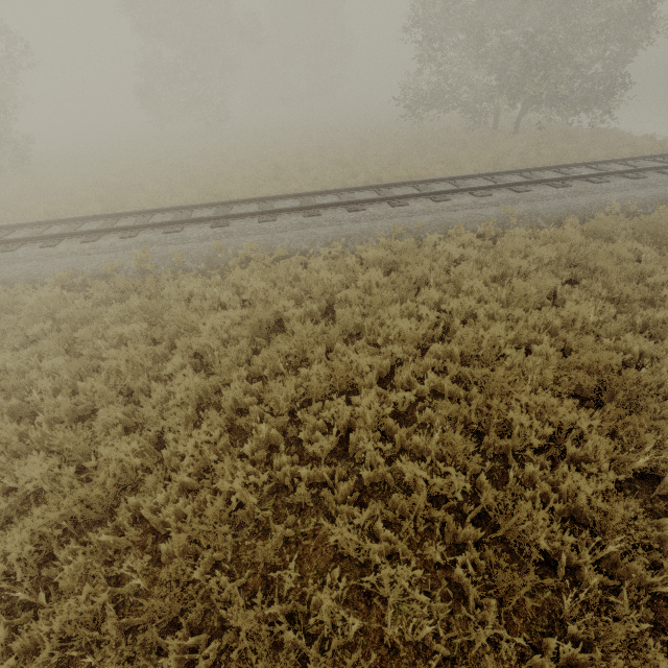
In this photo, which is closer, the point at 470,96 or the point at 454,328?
the point at 454,328

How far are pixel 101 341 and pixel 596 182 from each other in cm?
1485

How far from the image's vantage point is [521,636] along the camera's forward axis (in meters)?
2.94

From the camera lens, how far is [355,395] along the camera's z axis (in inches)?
208

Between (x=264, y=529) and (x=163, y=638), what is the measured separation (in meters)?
1.21

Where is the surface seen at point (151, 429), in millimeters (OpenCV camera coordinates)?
(-2520, 1321, 4621)

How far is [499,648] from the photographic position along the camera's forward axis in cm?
289

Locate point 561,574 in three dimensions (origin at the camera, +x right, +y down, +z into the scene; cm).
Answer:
(218, 231, 321)

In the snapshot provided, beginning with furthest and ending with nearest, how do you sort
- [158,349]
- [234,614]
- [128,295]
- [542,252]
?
1. [128,295]
2. [542,252]
3. [158,349]
4. [234,614]

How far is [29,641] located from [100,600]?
61 cm

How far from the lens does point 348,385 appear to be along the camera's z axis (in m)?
5.25

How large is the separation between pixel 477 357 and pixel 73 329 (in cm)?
816

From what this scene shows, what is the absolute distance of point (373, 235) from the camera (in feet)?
30.4

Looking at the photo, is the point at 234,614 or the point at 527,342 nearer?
the point at 234,614

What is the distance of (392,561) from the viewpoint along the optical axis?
11.3 ft

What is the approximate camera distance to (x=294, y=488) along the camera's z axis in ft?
13.5

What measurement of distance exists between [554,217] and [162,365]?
11.0 meters

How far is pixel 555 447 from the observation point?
436cm

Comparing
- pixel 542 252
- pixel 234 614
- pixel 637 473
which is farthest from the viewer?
pixel 542 252

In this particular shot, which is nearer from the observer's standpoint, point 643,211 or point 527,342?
point 527,342

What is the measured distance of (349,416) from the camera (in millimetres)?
4645
